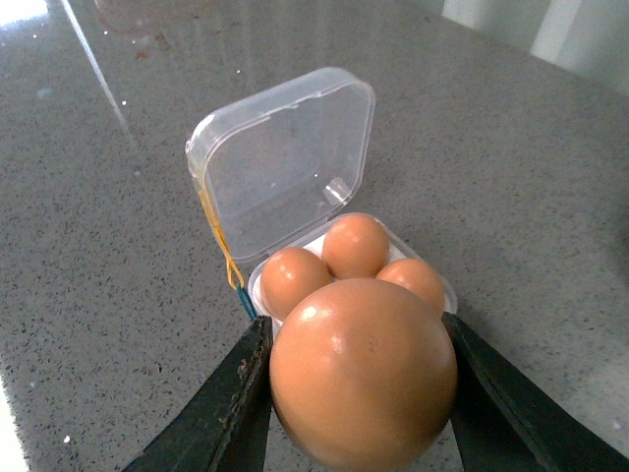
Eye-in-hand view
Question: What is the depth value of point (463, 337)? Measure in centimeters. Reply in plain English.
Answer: The distance from the camera to point (463, 337) is 8.7 cm.

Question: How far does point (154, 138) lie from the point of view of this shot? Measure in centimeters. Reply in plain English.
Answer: In this image, the depth of point (154, 138) is roughly 38.4 cm.

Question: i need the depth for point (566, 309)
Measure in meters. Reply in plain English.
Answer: The camera sees point (566, 309) at a depth of 0.260 m.

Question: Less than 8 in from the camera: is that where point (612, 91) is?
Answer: No.

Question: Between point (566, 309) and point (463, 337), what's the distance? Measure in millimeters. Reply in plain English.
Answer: Between point (566, 309) and point (463, 337), the distance is 221 mm.

